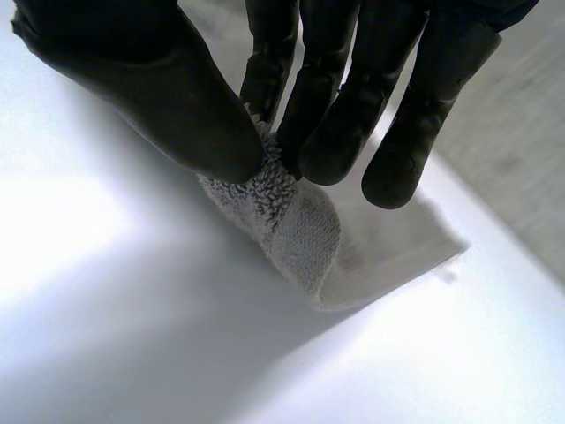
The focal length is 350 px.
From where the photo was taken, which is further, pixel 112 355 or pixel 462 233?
pixel 462 233

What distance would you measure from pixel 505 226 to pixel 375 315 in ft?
1.46

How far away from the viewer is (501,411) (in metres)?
0.24

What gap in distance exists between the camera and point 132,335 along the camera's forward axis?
0.14 m

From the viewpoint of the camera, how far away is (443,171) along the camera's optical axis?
0.60 meters

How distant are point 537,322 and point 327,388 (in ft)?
1.09

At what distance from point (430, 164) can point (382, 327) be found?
425 millimetres

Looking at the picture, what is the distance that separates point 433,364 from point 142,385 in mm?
192

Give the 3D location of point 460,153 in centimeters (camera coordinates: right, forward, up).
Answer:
(31.5, 60.2, 9.7)

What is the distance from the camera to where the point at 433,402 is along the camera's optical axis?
212mm

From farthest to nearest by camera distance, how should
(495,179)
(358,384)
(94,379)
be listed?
(495,179) → (358,384) → (94,379)

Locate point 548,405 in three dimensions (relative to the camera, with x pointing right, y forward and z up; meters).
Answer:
(0.218, 0.280, -0.159)

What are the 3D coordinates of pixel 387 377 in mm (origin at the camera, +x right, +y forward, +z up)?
(64, 206, -100)

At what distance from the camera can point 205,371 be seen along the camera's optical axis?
149 millimetres

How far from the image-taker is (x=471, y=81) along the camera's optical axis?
57.8 centimetres

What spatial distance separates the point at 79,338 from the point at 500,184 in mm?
621

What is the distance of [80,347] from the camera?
132 millimetres

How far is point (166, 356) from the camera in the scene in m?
0.14

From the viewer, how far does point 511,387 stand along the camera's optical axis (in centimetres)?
26.8

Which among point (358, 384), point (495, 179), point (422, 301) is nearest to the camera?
point (358, 384)

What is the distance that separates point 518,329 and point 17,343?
0.41m

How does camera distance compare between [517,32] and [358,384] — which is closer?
[358,384]
